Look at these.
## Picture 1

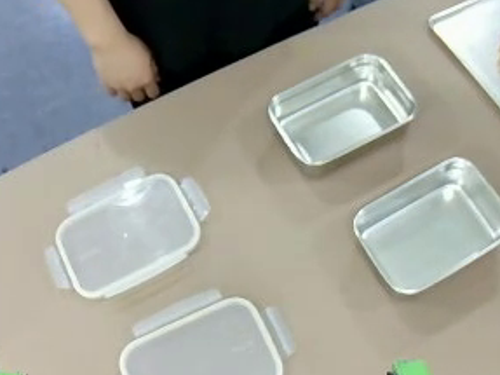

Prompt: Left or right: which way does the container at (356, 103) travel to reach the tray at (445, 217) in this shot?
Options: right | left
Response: right

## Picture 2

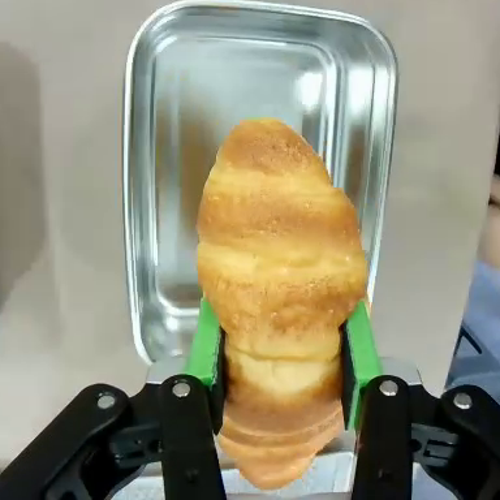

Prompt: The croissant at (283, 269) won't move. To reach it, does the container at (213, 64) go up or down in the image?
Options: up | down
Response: down

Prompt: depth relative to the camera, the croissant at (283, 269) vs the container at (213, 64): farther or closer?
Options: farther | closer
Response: closer

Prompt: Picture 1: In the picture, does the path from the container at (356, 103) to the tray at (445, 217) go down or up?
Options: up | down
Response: down

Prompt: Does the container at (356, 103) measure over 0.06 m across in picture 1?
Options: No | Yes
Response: Yes

